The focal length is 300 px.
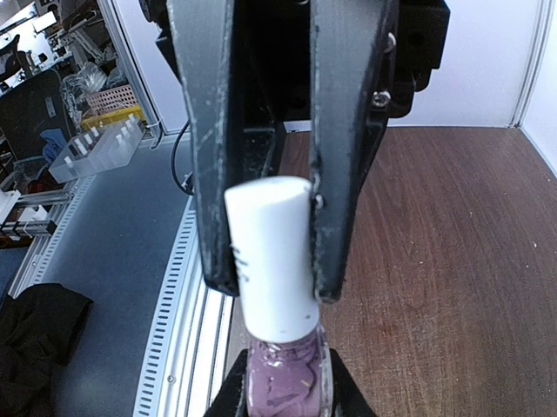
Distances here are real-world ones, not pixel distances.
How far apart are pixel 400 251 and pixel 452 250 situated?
91 mm

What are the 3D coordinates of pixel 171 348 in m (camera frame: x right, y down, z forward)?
(-0.164, 0.209, 0.378)

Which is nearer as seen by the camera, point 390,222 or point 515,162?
point 390,222

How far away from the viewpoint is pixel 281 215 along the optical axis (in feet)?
0.16

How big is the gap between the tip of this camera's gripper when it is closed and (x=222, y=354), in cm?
32.7

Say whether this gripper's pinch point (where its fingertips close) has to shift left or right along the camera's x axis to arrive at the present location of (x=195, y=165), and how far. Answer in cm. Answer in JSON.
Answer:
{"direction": "left", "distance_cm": 1.8}

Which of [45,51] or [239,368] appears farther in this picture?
[45,51]

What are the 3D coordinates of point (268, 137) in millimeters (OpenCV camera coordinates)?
(-4, -21, 89)

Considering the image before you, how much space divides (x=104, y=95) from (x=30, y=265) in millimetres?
558

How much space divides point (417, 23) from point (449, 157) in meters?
0.58

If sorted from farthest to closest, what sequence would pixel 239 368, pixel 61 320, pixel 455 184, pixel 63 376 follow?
1. pixel 455 184
2. pixel 61 320
3. pixel 63 376
4. pixel 239 368

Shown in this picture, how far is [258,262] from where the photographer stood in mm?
51

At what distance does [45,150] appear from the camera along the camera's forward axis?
1048mm

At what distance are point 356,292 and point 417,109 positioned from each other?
1.664 feet

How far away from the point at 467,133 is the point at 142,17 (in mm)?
821

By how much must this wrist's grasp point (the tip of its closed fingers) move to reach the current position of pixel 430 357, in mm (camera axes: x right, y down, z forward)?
(194, 145, 230)

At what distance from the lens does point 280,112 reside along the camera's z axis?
3.79 inches

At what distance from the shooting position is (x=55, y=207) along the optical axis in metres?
0.65

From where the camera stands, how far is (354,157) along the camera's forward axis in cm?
5.0

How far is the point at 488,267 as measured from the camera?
0.39 metres

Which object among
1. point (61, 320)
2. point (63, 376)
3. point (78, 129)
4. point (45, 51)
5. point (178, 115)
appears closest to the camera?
point (63, 376)

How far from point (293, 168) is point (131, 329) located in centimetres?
42.9

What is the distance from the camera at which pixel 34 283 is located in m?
0.48

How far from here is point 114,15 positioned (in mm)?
502

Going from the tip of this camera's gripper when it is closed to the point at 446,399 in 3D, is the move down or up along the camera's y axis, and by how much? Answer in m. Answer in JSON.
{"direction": "down", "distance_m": 0.190}

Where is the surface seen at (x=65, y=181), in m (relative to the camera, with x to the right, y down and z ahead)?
(-0.645, -0.076, 0.713)

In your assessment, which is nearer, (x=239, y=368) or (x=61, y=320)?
(x=239, y=368)
